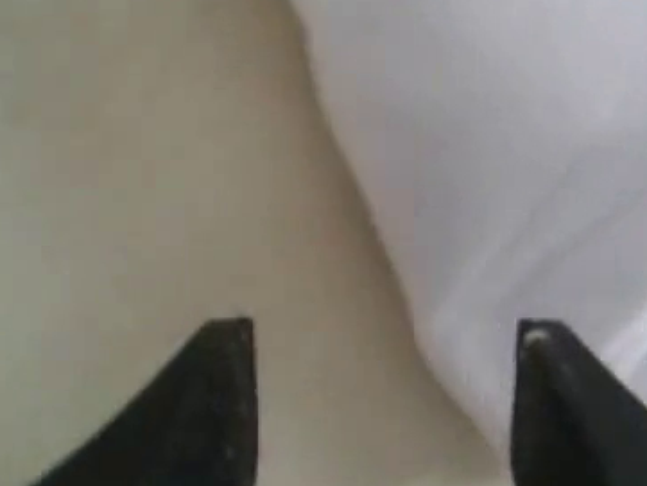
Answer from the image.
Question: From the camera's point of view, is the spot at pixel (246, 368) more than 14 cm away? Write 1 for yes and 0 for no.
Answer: 0

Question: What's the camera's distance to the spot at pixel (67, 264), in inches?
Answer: 5.7 in

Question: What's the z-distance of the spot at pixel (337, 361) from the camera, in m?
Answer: 0.166 m

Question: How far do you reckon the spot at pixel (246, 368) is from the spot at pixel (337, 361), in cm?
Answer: 5.7 cm

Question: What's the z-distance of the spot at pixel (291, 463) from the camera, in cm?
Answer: 16.7 cm

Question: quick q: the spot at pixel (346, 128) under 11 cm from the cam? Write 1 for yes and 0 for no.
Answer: 0

